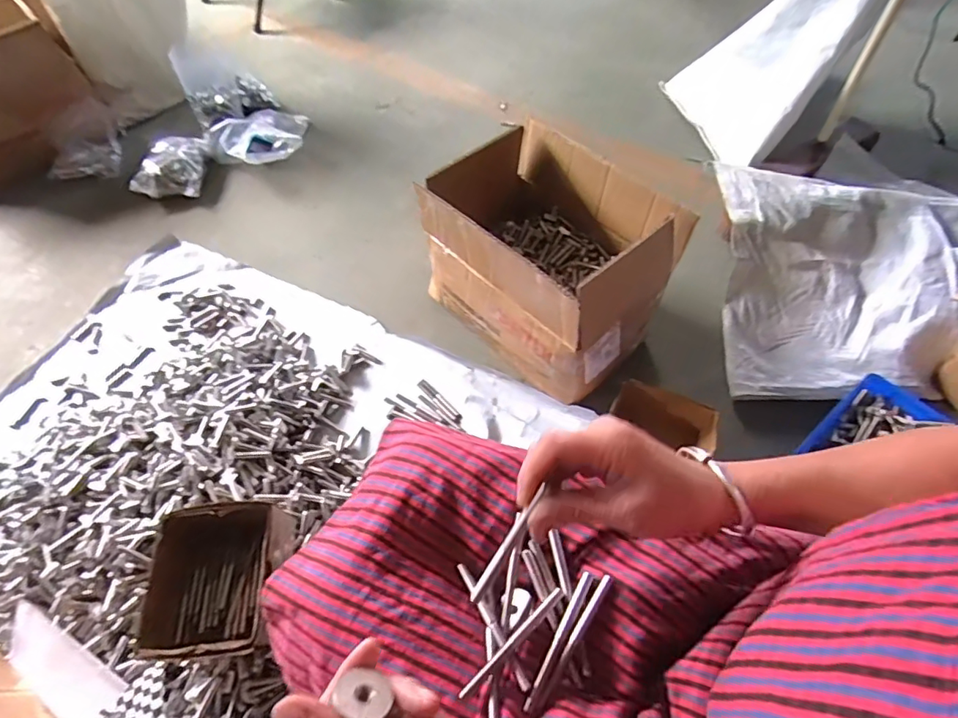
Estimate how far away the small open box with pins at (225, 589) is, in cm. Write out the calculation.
Edge pixels: (154, 551), (294, 551)
True size ≈ 16.1 cm
Size in the image = 294 − 154 = 140 px
Focal length ≈ 530 px
Distance from the camera = focal length × true size / size in the image = 530 × 16.1 / 140 = 61.0 cm
